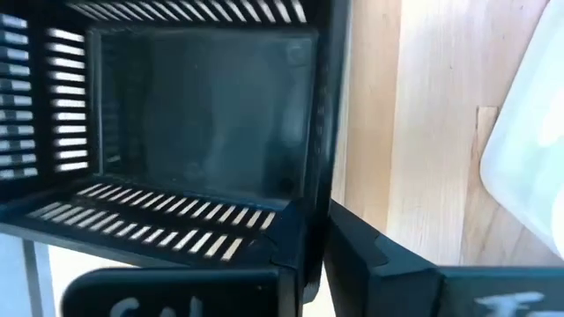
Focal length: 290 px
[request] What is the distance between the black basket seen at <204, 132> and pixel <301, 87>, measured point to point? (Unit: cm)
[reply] about 7.1 cm
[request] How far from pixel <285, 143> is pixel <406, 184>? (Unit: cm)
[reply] about 8.0 cm
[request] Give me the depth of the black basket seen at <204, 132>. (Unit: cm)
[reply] about 19.0 cm
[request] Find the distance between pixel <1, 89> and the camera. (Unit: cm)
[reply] about 15.3 cm
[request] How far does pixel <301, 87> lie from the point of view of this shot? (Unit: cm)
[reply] about 17.1 cm
